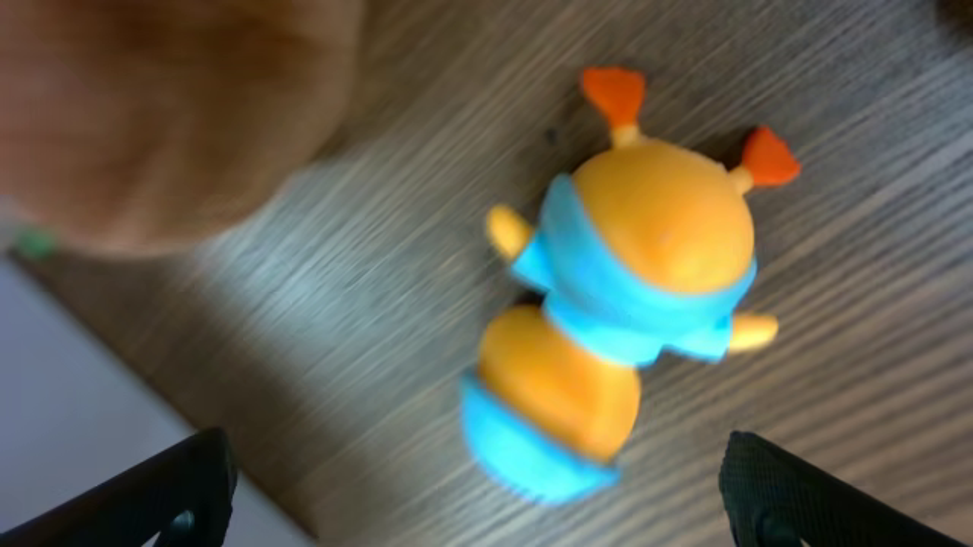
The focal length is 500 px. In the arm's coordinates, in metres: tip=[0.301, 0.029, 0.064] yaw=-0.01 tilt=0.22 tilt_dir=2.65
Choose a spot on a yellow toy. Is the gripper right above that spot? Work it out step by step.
Yellow toy: pixel (633, 256)
Going straight down, the gripper lands at: (511, 351)
Gap right in the image ≈ 0.027 m
Gap up in the image ≈ 0.033 m
Image right, in the arm's axes = (cos(yaw), sin(yaw)) = (cos(-0.01), sin(-0.01)) = (1.000, -0.010)
Image up, in the arm's axes = (-sin(yaw), cos(yaw)) = (0.010, 1.000)
Move = gap right × image right + gap up × image up = 0.027 × (1.000, -0.010) + 0.033 × (0.010, 1.000) = (0.027, 0.033) m
New position = tip + move = (0.301, 0.029) + (0.027, 0.033) = (0.328, 0.062) m
Distance to move = √(0.027² + 0.033²) = 0.043 m
Lined up (within 0.02 m)? 0.043 ≥ 0.02, so no
